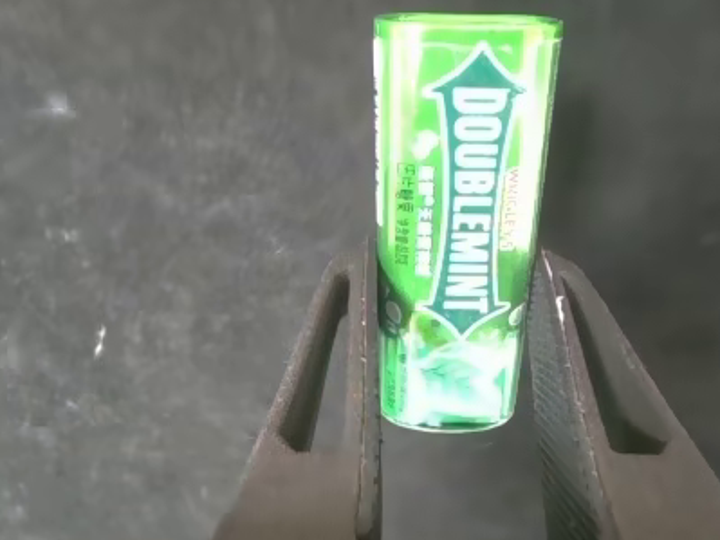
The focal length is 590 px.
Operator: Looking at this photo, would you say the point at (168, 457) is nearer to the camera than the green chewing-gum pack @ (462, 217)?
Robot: No.
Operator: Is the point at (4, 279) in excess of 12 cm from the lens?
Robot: Yes.
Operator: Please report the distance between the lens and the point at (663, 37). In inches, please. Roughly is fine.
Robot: 6
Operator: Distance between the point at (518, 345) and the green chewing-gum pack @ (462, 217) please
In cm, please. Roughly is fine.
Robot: 3
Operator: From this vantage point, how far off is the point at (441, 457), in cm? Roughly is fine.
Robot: 20
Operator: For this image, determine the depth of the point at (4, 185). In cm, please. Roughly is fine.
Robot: 17
